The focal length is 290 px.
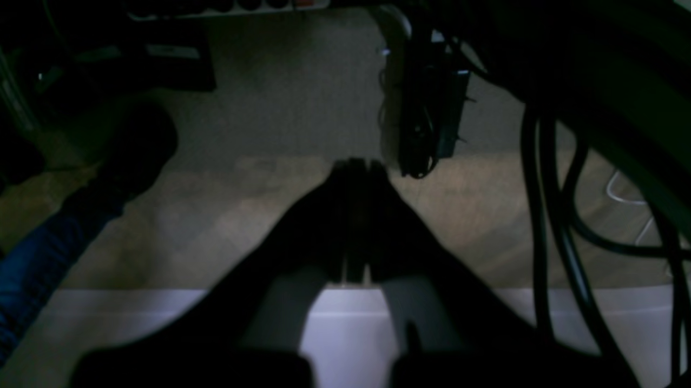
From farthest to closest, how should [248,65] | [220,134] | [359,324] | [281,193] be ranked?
1. [359,324]
2. [281,193]
3. [220,134]
4. [248,65]

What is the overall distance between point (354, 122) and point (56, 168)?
2.544 feet

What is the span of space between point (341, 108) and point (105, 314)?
1176mm

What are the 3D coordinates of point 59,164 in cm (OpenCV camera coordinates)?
(-72.6, -7.6, 75.0)

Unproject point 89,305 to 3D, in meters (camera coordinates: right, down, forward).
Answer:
(-0.968, 0.420, 1.109)

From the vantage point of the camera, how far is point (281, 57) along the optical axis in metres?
0.591

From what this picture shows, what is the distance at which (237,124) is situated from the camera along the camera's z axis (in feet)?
2.266

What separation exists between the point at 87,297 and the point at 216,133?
3.153ft

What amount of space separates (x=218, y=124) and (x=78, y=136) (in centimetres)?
33.2

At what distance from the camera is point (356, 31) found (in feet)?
1.808

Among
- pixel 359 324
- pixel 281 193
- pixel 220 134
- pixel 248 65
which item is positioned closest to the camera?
pixel 248 65

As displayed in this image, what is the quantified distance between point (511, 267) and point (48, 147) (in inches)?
54.41

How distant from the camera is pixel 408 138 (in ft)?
2.096

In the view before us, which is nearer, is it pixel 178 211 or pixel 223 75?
pixel 223 75

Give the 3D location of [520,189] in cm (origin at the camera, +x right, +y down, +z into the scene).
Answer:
(48.5, -1.1, 80.0)

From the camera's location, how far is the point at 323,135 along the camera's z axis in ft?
2.287

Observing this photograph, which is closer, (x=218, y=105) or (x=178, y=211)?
(x=218, y=105)

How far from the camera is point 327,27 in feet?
1.805

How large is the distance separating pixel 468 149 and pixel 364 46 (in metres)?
0.353

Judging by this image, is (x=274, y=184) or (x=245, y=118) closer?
(x=245, y=118)

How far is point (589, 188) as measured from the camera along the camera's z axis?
815 millimetres

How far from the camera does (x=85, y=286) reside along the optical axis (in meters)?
1.167

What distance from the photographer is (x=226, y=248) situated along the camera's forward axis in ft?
3.198
